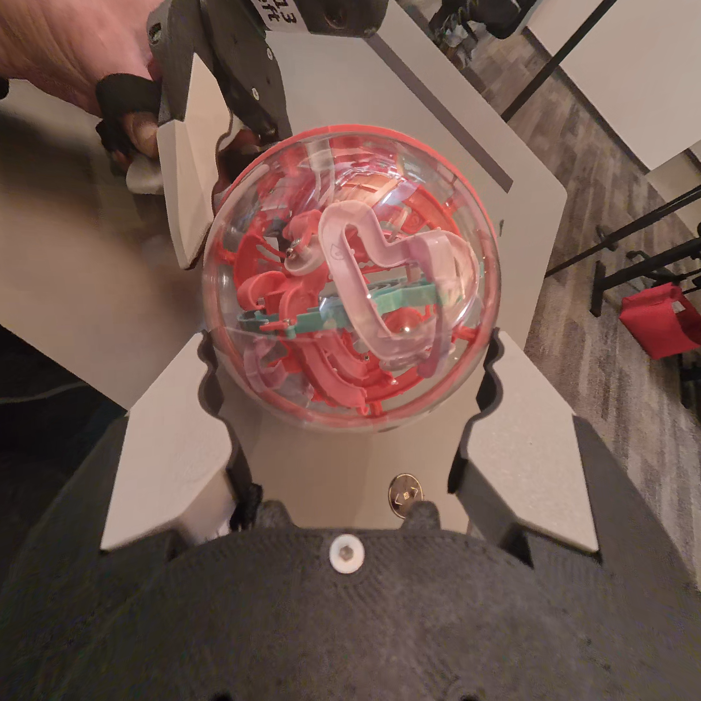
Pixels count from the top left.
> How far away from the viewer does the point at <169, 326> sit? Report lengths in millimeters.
212 mm
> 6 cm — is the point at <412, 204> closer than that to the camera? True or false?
False
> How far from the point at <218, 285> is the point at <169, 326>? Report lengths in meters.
0.11 m
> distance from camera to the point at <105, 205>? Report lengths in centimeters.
22 cm
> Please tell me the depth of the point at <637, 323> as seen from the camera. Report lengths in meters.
2.05 m
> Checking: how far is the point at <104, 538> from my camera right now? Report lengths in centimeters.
5 cm
